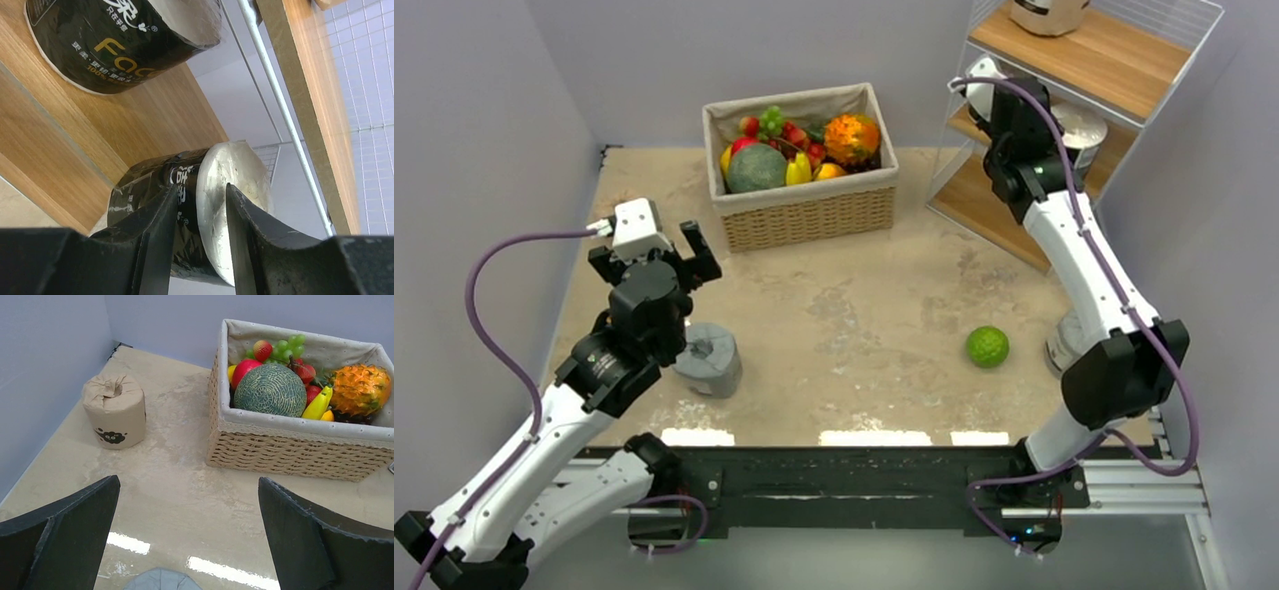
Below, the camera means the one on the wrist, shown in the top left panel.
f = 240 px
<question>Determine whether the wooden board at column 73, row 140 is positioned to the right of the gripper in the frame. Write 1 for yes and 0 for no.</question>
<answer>0</answer>
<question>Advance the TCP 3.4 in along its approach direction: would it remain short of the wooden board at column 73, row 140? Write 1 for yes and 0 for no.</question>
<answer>0</answer>
